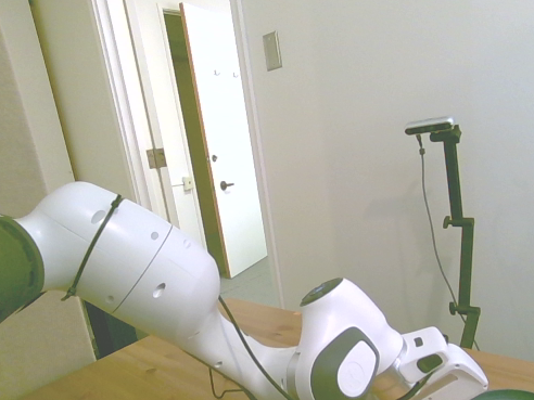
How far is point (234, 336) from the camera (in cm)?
55.6
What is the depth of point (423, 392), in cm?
58.6
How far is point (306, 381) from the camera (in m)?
0.48
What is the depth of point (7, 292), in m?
0.34
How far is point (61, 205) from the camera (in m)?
0.39
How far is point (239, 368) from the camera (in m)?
0.55
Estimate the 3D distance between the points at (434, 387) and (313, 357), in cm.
20.1
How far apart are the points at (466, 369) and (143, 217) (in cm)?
44.0
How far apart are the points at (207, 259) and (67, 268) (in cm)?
12.9
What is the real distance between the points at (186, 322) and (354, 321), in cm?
21.2
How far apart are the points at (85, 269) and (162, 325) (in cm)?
8.9
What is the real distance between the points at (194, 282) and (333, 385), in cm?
19.3
